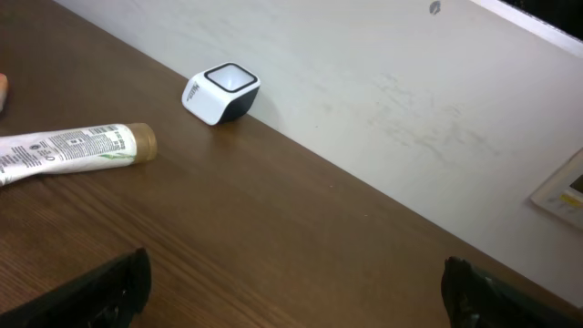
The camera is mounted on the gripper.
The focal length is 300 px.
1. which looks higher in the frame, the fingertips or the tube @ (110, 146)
the tube @ (110, 146)
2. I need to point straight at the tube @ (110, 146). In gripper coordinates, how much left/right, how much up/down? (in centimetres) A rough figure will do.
left 19 cm, down 4 cm
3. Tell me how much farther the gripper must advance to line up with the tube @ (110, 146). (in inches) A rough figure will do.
8 in
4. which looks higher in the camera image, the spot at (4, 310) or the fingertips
the fingertips
